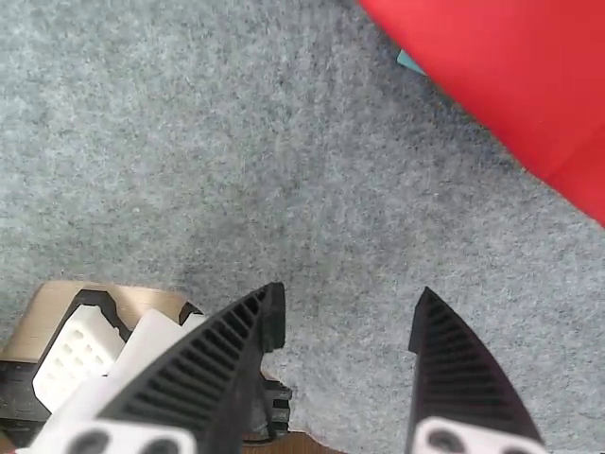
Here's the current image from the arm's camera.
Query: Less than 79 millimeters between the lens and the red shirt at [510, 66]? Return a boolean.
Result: false
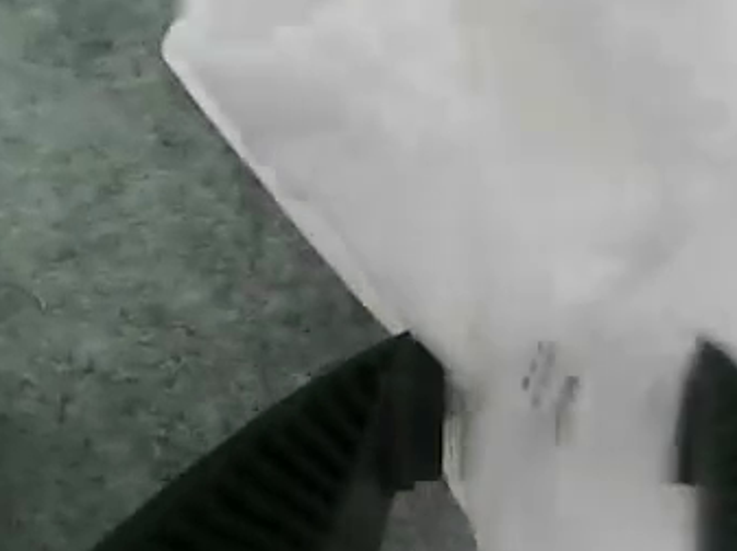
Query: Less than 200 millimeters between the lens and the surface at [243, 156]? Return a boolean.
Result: true
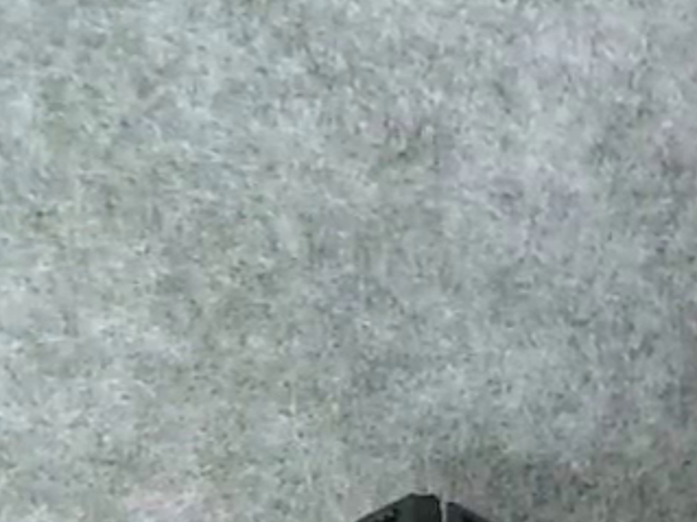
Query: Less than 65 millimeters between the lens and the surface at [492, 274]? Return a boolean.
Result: false
